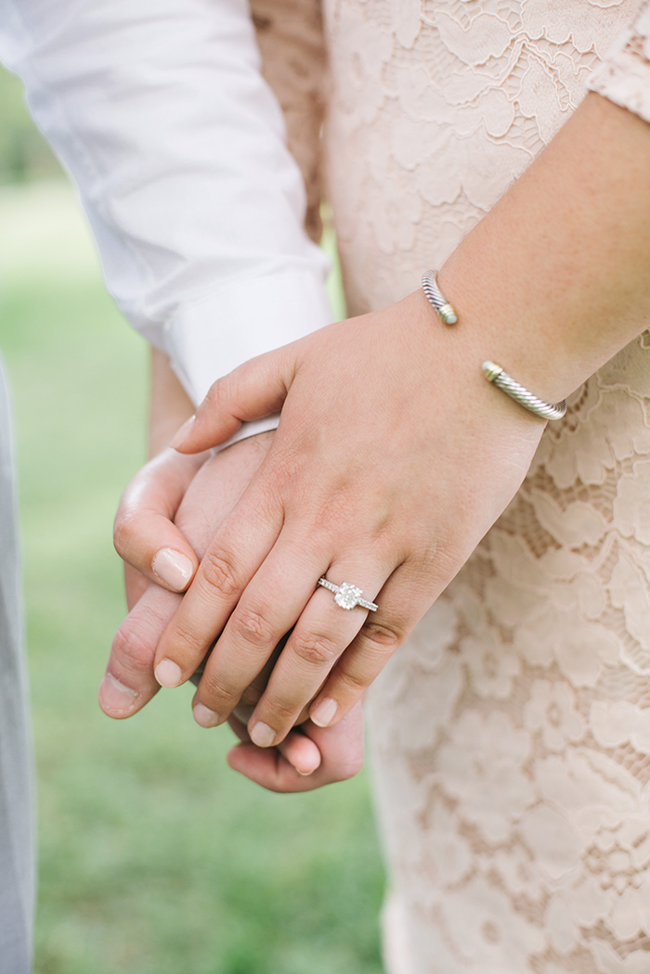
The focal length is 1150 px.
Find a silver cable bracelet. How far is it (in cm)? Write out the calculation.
Location: (492, 366)
Endpoints: (422, 275), (549, 419)
Size in pixels = sqrt((549 - 422)**2 + (419 - 275)**2) = 192 px
True size ~ 5.5 cm
Distance from the camera = focal length * true size / size in pixels = 1150 * 5.5 / 192 = 32.9 cm
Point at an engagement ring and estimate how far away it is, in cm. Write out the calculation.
Location: (347, 595)
Endpoints: (318, 582), (376, 609)
Size in pixels = sqrt((376 - 318)**2 + (609 - 582)**2) = 64 px
True size ~ 2.0 cm
Distance from the camera = focal length * true size / size in pixels = 1150 * 2.0 / 64 = 35.9 cm
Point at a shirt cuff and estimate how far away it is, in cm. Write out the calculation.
Location: (240, 325)
Endpoints: (171, 359), (322, 286)
Size in pixels = sqrt((322 - 171)**2 + (359 - 286)**2) = 168 px
True size ~ 6.3 cm
Distance from the camera = focal length * true size / size in pixels = 1150 * 6.3 / 168 = 43.1 cm
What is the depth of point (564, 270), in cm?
31.9
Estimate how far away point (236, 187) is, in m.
0.43
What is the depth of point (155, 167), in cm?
43.1
